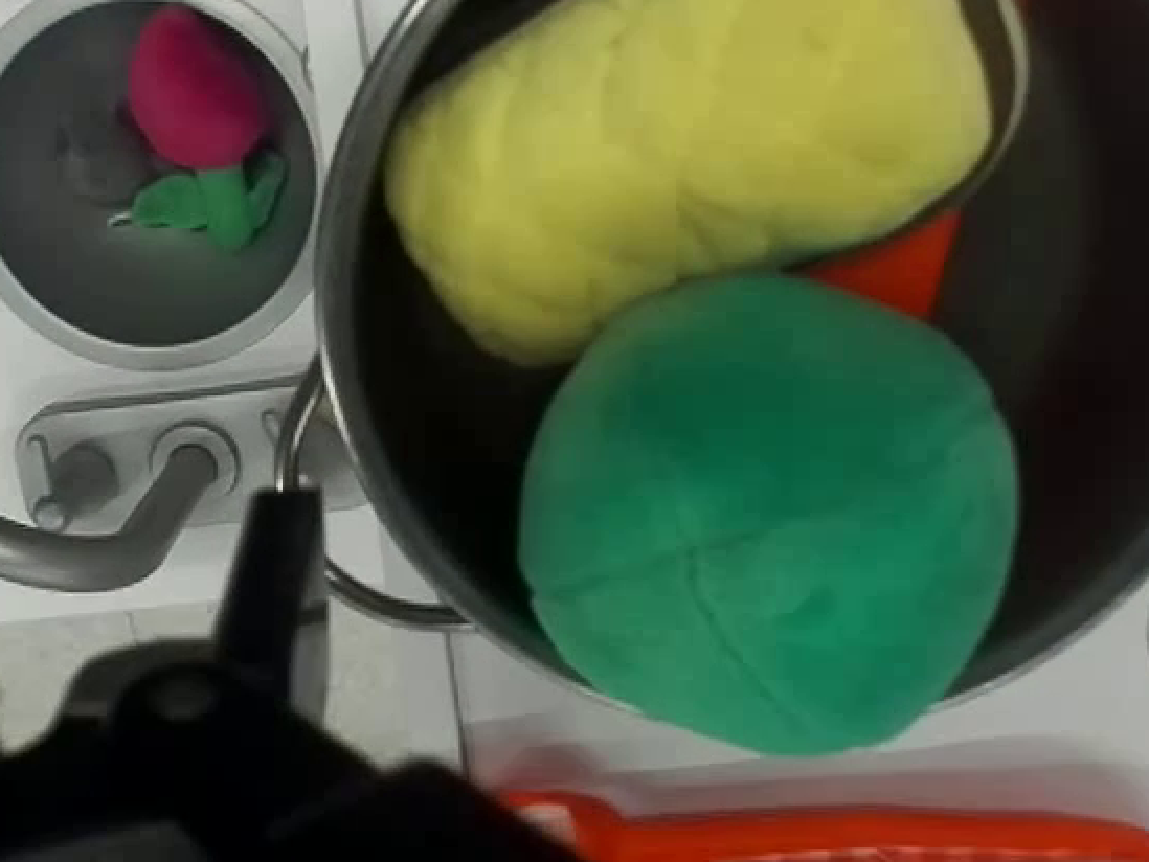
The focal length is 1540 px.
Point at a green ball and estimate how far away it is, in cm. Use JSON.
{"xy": [769, 486], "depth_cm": 16.8}
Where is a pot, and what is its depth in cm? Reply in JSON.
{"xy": [1112, 298], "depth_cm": 22.2}
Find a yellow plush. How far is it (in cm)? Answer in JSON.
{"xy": [758, 88], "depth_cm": 18.5}
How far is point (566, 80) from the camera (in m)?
0.20
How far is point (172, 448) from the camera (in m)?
0.63
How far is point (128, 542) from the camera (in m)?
0.52
